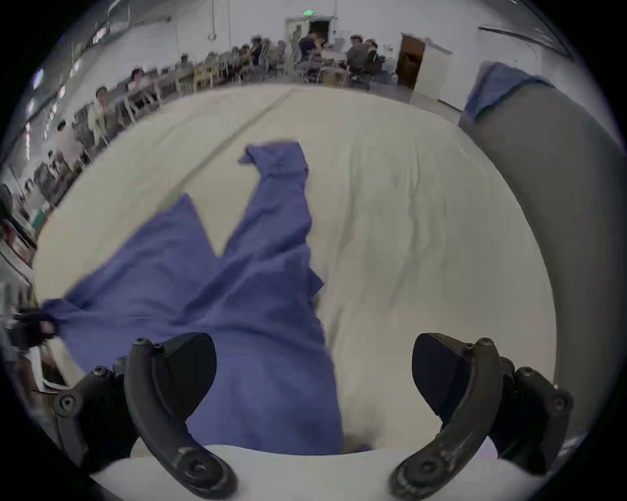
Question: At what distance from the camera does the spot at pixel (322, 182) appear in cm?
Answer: approx. 28.6 cm

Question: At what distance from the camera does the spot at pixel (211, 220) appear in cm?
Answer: approx. 23.4 cm

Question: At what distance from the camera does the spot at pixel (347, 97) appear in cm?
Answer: approx. 63.2 cm

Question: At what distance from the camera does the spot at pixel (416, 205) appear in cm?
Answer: approx. 27.7 cm

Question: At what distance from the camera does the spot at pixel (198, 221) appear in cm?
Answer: approx. 23.2 cm

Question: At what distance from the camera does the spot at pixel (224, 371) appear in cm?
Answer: approx. 14.1 cm

